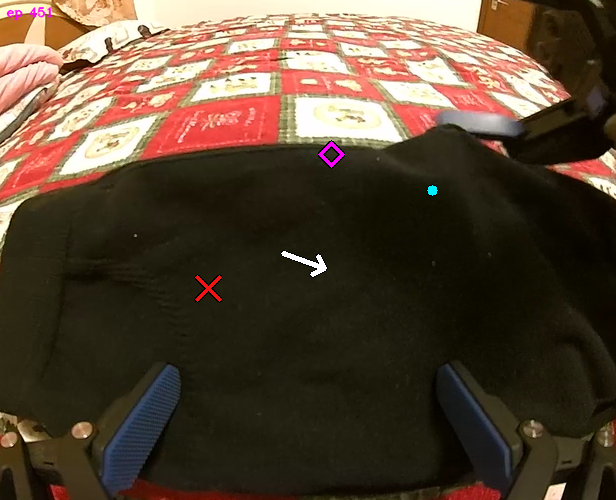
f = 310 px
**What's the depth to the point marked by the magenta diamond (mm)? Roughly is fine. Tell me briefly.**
Maybe 136 millimeters.

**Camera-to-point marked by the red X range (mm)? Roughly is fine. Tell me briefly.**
112 millimeters or so.

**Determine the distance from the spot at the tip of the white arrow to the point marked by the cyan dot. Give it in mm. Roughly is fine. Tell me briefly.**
Close to 59 millimeters.

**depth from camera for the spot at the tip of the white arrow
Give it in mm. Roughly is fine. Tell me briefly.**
About 117 millimeters.

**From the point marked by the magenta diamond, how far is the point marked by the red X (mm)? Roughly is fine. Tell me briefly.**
Roughly 79 millimeters.

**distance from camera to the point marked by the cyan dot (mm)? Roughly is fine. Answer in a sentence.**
That's 125 millimeters.

